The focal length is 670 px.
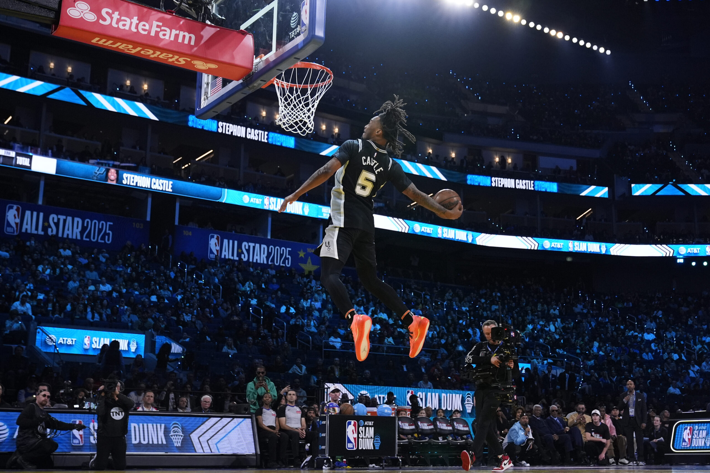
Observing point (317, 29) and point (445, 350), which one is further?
point (445, 350)

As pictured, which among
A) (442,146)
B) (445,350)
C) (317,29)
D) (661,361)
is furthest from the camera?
(442,146)

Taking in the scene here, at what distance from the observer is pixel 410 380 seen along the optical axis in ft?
69.1

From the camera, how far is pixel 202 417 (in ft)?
39.9

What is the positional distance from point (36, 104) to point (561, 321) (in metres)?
27.6

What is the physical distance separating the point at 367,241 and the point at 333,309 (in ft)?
71.1

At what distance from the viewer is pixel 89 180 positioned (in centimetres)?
2827

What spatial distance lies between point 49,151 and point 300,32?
23.0 m

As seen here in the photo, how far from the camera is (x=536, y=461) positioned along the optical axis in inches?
658

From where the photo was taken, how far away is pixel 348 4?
42.8 metres

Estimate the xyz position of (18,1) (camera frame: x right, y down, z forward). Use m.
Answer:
(-2.88, -2.01, 5.71)

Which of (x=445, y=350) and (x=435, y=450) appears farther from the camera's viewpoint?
(x=445, y=350)

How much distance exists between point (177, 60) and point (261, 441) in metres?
8.33

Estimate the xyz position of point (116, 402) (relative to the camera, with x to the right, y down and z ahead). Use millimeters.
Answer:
(-3717, 2593, 10398)

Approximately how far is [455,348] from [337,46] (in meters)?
24.8

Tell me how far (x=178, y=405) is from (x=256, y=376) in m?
3.01

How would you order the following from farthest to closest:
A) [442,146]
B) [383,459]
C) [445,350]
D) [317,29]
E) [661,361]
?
[442,146] → [661,361] → [445,350] → [383,459] → [317,29]

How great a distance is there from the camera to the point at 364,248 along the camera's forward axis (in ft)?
19.1

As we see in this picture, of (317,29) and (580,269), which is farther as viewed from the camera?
(580,269)

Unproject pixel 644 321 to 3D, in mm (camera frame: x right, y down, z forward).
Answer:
(15381, 4509, 35375)

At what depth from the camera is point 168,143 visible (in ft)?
117

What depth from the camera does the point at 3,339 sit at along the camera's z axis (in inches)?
672

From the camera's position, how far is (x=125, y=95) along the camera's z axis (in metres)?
30.5
